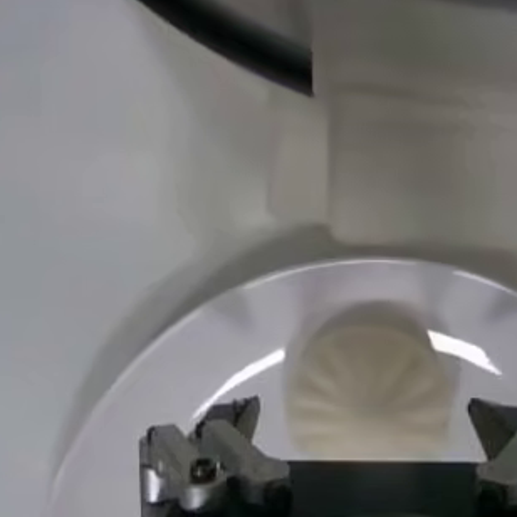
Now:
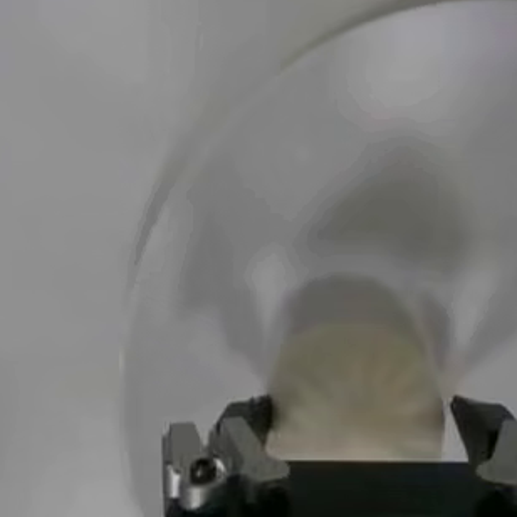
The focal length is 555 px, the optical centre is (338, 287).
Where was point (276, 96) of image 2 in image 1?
[159, 354]
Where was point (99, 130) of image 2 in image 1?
[17, 380]
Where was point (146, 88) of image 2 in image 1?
[55, 341]
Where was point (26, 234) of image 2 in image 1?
out of view
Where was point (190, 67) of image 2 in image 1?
[92, 321]
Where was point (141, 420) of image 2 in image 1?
out of view
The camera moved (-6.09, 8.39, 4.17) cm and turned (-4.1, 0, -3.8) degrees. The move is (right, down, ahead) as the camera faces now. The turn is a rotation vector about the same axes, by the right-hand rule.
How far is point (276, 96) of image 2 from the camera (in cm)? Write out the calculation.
In image 1: (159, 354)
Lens distortion: small
Without the rotation = (159, 354) rotated by (4.1, 0, 3.8) degrees = (157, 302)
Shift in y = 302 - 96 = 206 px
Pixels from centre = 302 - 287 = 15 px
Depth = (focal length * move down - pixels from centre * move ahead) / shift = (555 * 8.39 - 15 * 4.17) / 206 = (4656.45 - 62.55) / 206 = 4593.9 / 206 = 22.3 cm
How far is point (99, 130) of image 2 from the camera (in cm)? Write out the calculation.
In image 1: (17, 380)
Lens distortion: small
Without the rotation = (17, 380) rotated by (4.1, 0, 3.8) degrees = (15, 318)
Shift in y = 318 - 130 = 188 px
Pixels from centre = 318 - 287 = 31 px
Depth = (focal length * move down - pixels from centre * move ahead) / shift = (555 * 8.39 - 31 * 4.17) / 188 = (4656.45 - 129.27) / 188 = 4527.18 / 188 = 24.1 cm
